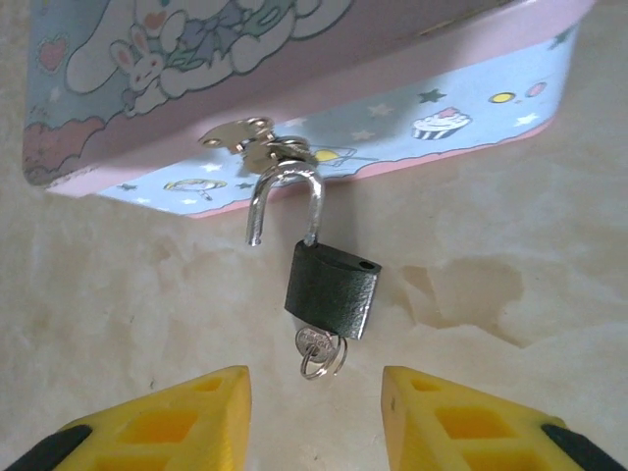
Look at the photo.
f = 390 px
(1) how far is the padlock seen at (332,289) away from the gripper tips
Solution: 5 cm, roughly.
(2) Needed: the hand-frame displacement taking the fingertips to the pale blue tin seen at (294,59).
Solution: Should be 0 cm left, 7 cm up and 3 cm forward.
(3) Is the key seen at (316,345) positioned less than 3.3 cm from the arm's fingertips?
Solution: no
